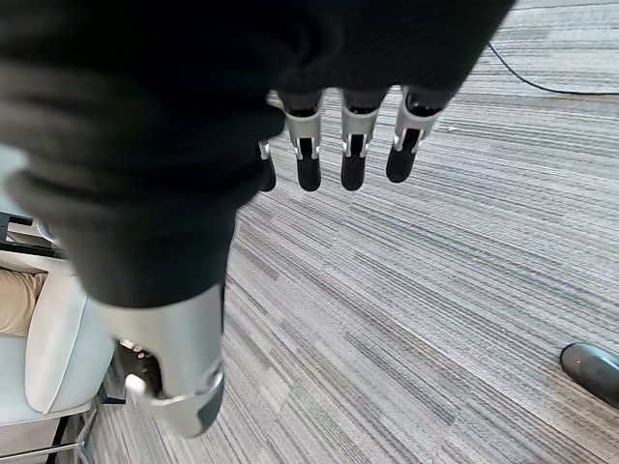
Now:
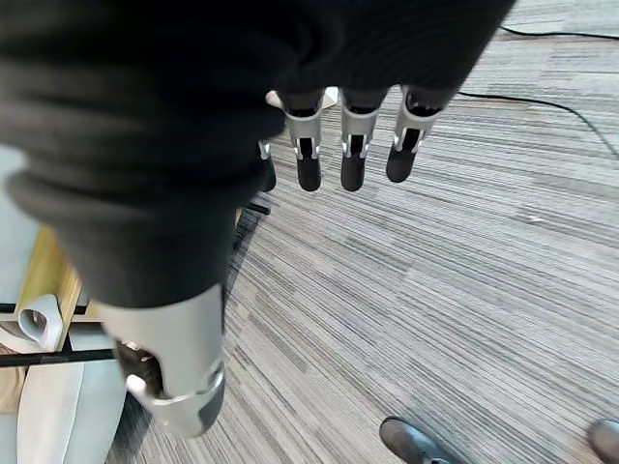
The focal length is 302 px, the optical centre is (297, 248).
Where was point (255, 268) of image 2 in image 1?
hidden
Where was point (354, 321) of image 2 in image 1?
[315, 231]
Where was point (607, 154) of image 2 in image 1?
[506, 71]
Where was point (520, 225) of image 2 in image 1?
[441, 134]
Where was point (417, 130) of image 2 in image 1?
on the gripper
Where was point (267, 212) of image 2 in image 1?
hidden
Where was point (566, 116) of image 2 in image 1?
hidden
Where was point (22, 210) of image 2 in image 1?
on the gripper
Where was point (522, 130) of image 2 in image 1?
hidden
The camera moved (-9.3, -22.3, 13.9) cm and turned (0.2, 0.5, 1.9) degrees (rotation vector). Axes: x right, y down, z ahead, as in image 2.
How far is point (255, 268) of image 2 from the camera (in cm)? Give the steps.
Same point in image 1: hidden, so can't triangulate
Depth: about 100.8 cm
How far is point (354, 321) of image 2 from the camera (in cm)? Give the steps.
Same point in image 1: (315, 231)
Lens distortion: small
With the camera's turn undone = (315, 231) rotated by (-0.2, -0.5, -1.9) degrees = (312, 232)
Shift in y = 232 - 321 = -89 px
Pixels from centre = 232 - 248 = -16 px
Depth = (focal length * move down - pixels from centre * move ahead) / shift = (302 * (-22.3) - (-16) * 13.9) / (-89) = (-6734.6 - (-222.4)) / (-89) = -6512.2 / (-89) = 73.2 cm
